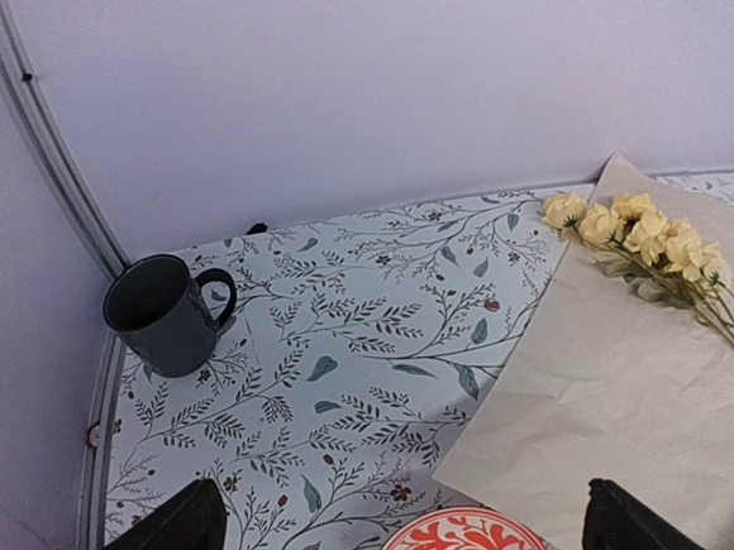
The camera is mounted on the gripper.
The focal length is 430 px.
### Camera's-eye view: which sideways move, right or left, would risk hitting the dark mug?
Left.

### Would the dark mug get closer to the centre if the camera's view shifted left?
Yes.

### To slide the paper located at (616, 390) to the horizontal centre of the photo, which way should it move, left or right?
Left.

